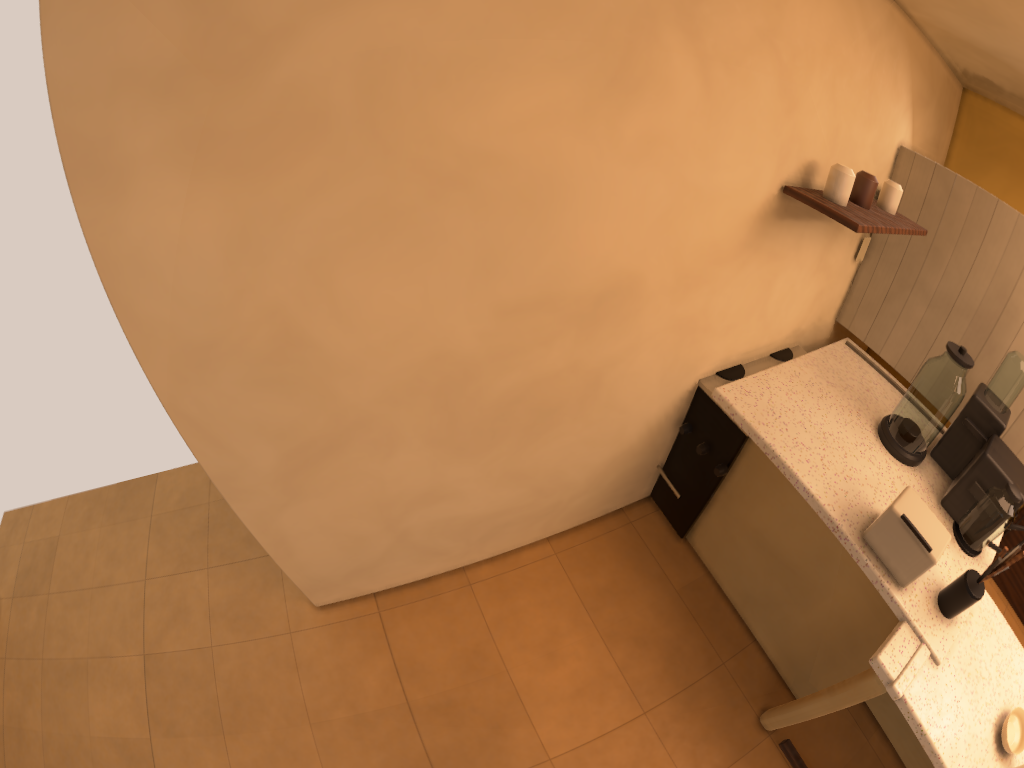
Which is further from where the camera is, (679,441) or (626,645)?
(679,441)

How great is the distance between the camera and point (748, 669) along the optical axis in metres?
1.543

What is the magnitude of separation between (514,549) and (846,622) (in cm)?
155.8

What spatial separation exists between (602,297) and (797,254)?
3.258 ft

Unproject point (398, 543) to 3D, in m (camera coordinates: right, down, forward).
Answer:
(-0.452, 0.635, 1.632)

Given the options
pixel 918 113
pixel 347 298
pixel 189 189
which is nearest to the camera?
pixel 189 189

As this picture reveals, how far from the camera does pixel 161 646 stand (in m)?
1.416

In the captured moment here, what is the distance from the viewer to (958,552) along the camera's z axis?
0.956m

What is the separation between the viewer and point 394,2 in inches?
21.98

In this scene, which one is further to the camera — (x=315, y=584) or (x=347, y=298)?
(x=315, y=584)

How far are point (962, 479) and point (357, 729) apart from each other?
103.19 inches

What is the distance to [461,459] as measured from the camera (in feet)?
4.731

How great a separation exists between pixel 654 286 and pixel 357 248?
2.870 feet

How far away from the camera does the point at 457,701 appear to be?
4.882ft

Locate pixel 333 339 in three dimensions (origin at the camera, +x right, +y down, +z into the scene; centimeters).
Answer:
(-42.0, -10.5, 97.1)

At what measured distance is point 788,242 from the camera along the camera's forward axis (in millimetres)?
1417

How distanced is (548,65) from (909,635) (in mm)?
1856

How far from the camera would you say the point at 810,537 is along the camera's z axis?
1321 millimetres

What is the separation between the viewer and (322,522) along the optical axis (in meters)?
1.372

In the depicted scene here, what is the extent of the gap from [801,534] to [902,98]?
79.69 inches

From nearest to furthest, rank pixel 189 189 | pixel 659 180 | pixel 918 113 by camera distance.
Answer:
1. pixel 189 189
2. pixel 659 180
3. pixel 918 113

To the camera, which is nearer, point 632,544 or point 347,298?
point 347,298

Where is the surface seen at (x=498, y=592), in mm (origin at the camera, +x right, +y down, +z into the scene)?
(-63, 971, 1890)
